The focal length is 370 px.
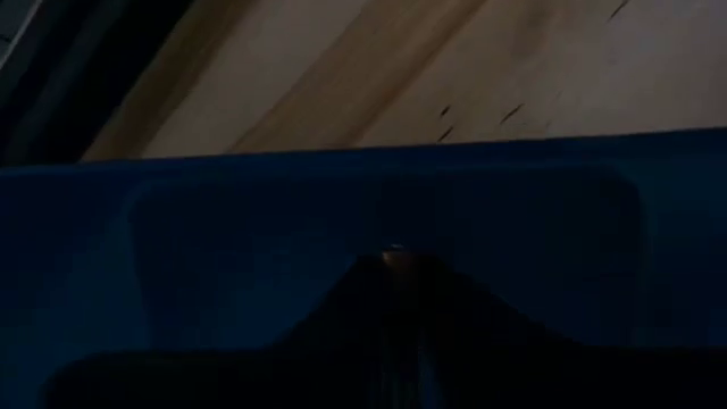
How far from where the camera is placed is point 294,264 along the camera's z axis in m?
0.12

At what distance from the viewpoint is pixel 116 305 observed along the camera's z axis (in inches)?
4.88

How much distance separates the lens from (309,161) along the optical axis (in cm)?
11.3

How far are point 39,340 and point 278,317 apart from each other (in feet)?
0.27

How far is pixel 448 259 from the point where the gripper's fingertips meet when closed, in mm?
16

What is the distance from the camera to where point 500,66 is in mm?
103

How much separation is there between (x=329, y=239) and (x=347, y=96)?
4.4 centimetres

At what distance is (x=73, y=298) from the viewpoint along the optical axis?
12.2 centimetres

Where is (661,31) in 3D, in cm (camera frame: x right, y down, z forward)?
(7.8, -4.7, 9.6)

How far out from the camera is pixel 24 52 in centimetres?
10.4

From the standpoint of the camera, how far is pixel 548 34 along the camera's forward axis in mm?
100

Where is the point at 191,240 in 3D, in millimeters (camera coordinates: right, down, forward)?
(-57, 11, 121)

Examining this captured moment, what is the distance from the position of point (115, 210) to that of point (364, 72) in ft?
0.30

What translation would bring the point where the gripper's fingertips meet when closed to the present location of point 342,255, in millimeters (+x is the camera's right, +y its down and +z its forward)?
(-17, -4, 6)

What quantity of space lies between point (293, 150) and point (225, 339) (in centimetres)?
6.7

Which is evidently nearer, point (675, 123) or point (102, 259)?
point (675, 123)

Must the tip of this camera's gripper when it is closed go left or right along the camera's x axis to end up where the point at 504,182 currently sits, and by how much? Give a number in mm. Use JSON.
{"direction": "right", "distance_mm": 30}

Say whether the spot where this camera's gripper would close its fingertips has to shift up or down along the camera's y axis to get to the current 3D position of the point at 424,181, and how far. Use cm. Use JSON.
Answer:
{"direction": "up", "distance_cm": 2.7}

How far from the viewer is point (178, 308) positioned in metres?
0.12

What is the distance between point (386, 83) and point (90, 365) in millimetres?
96

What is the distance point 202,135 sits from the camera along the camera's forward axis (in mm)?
119

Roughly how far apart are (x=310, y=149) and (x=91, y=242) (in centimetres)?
8.0

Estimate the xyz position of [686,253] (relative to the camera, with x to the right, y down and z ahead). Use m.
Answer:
(0.089, 0.013, 0.101)

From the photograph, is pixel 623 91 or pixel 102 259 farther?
pixel 102 259
